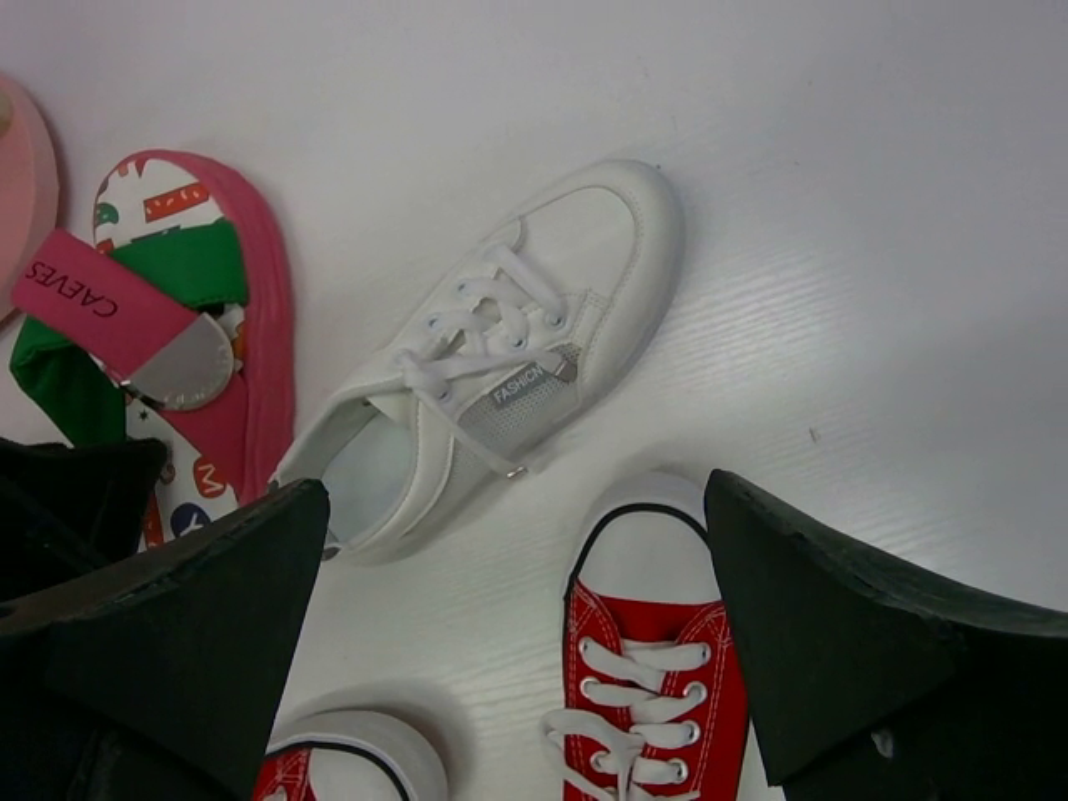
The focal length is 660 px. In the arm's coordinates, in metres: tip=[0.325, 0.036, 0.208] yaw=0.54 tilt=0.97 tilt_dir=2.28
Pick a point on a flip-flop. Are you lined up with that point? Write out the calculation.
Flip-flop: pixel (176, 307)
Spot straight below the gripper: (618, 468)
Offset right in the image ≈ -0.200 m
Offset up in the image ≈ 0.079 m
Image right, in the arm's axes = (cos(yaw), sin(yaw)) = (cos(0.54), sin(0.54)) = (0.858, 0.514)
Image up, in the arm's axes = (-sin(yaw), cos(yaw)) = (-0.514, 0.858)
Move = offset right × image right + offset up × image up = -0.200 × (0.858, 0.514) + 0.079 × (-0.514, 0.858) = (-0.212, -0.035) m
Goal = tip + move = (0.325, 0.036) + (-0.212, -0.035) = (0.113, 0.001) m
Distance to move = √((-0.212)² + (-0.035)²) = 0.215 m
Lined up (within 0.02 m)? 0.215 ≥ 0.02, so no
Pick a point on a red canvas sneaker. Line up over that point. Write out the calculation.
Red canvas sneaker: pixel (651, 726)
Spot straight below the gripper: (618, 468)
Offset right in the image ≈ 0.018 m
Offset up in the image ≈ -0.104 m
Image right, in the arm's axes = (cos(yaw), sin(yaw)) = (cos(0.54), sin(0.54)) = (0.858, 0.514)
Image up, in the arm's axes = (-sin(yaw), cos(yaw)) = (-0.514, 0.858)
Move = offset right × image right + offset up × image up = 0.018 × (0.858, 0.514) + (-0.104) × (-0.514, 0.858) = (0.069, -0.080) m
Goal = tip + move = (0.325, 0.036) + (0.069, -0.080) = (0.394, -0.044) m
Distance to move = √(0.069² + (-0.080)²) = 0.106 m
Lined up already (within 0.02 m)? 0.106 ≥ 0.02, so no
